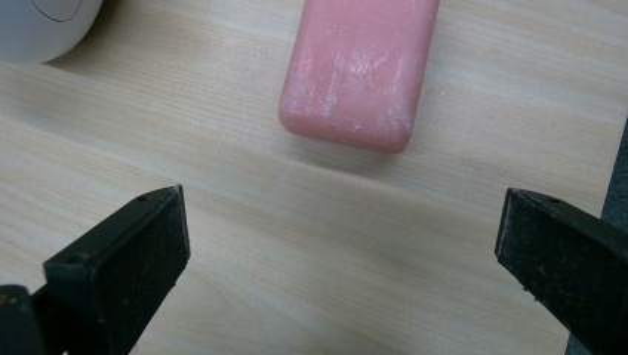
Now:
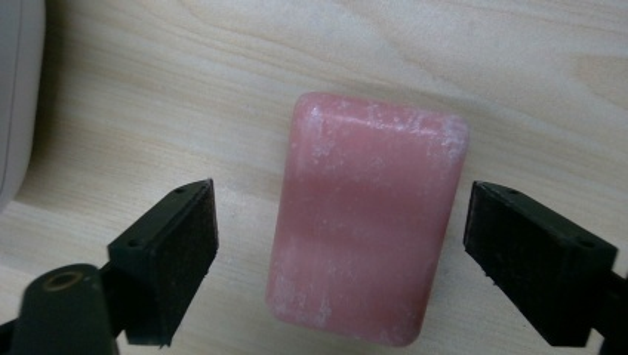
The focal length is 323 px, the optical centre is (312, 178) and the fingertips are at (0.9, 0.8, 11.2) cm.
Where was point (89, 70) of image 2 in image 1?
out of view
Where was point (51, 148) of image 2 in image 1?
[107, 28]
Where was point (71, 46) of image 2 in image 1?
out of view
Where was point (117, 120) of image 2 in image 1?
[169, 6]
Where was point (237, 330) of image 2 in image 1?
[243, 183]
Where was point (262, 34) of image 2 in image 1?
out of view
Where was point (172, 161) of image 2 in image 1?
[209, 36]
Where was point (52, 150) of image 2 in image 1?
[108, 29]
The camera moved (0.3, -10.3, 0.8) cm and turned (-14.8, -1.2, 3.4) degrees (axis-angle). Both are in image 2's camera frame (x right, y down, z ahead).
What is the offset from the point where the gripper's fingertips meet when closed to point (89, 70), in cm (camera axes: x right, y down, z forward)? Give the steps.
Match in image 1: out of view, so can't triangulate
Depth by eye ≈ 13.1 cm
Right of the camera ≈ -9.2 cm
Down from the camera ≈ -4.5 cm
Offset = (right, down, depth) - fingertips = (-9.2, -4.5, 13.1) - (0.9, 0.8, 11.2) = (-10.1, -5.3, 1.9) cm
Between the fingers? no
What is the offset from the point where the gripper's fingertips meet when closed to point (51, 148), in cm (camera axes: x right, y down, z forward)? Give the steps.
Match in image 1: (107, 28)
Lens distortion: small
Without the rotation = (107, 28) rotated by (14.8, 1.2, -3.4) degrees = (70, -71)
Disparity in y = -71 - 148 = -219 px
Pixels from centre = -71 - 178 = -249 px
Depth = (focal length × move down - pixels from centre × move ahead) / disparity = (323 × (-10.3) - (-249) × 0.8) / (-219) = (-3326.9 - (-199.2)) / (-219) = -3127.7 / (-219) = 14.3 cm
Right of the camera = (x - centre x) × depth / focal length = (51 - 312) × 14.3 / 323 = -11.6 cm
Down from the camera = (y - centre y) × depth / focal length = (148 - 178) × 14.3 / 323 = -1.3 cm
Offset = (right, down, depth) - fingertips = (-11.6, -1.3, 14.3) - (0.9, 0.8, 11.2) = (-12.5, -2.1, 3.1) cm
Between the fingers? no
